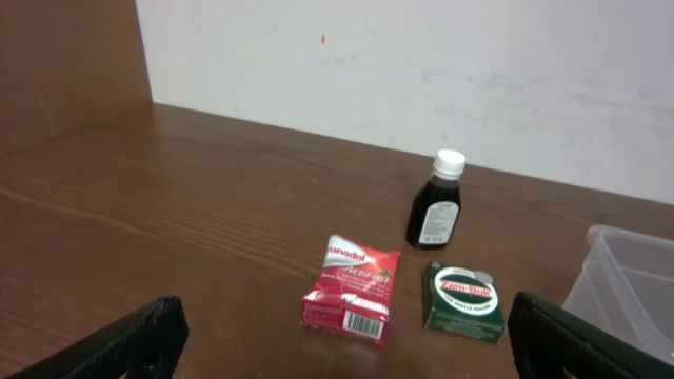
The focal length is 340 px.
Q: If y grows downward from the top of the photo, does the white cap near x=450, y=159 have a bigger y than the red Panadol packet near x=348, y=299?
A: no
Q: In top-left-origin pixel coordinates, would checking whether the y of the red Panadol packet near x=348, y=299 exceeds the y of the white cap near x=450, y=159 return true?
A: yes
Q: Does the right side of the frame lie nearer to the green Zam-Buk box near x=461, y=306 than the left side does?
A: yes
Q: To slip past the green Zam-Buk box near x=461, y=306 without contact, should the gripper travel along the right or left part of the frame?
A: left
